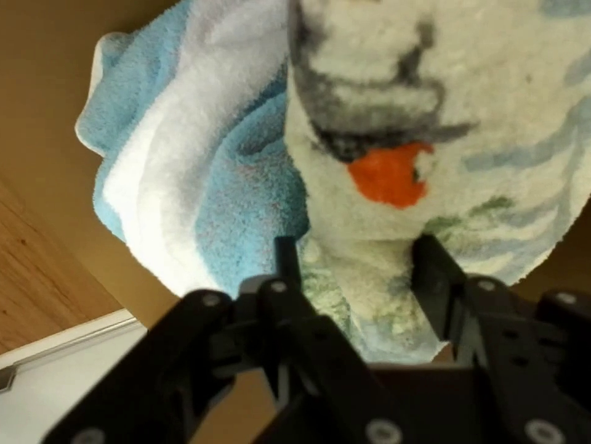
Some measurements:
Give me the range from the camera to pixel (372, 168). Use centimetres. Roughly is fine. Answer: The depth is 14 cm.
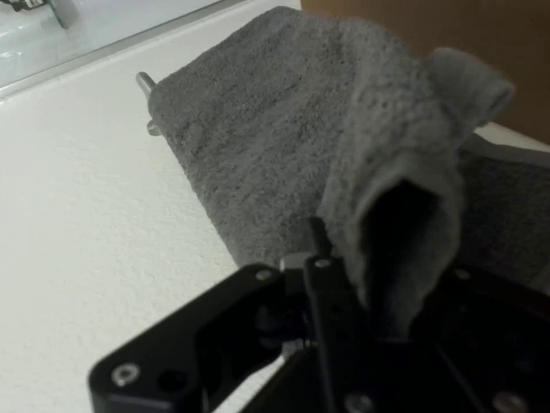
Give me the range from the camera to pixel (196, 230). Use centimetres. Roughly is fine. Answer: The depth is 38 cm.
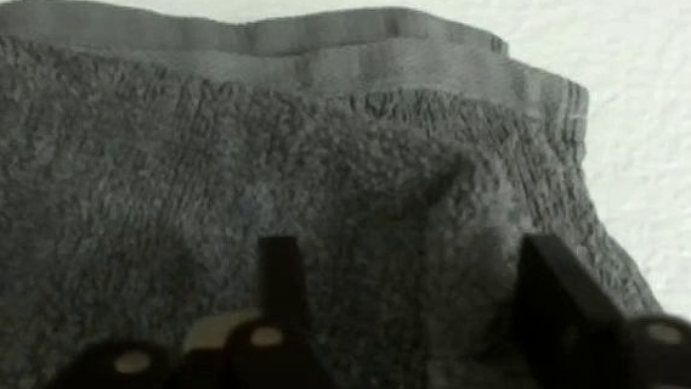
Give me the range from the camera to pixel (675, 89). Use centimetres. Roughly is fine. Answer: The depth is 36 cm.
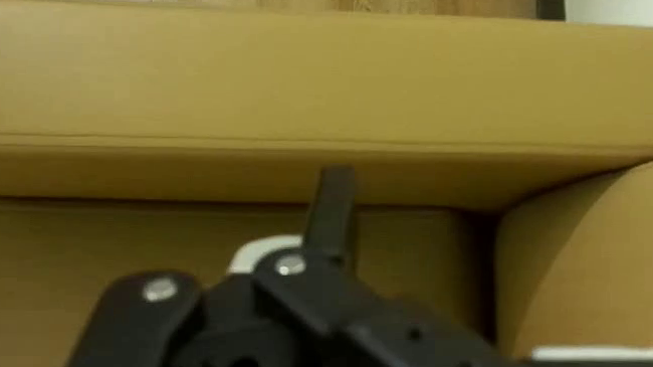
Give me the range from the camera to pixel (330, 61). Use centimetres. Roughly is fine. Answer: The depth is 50 cm.
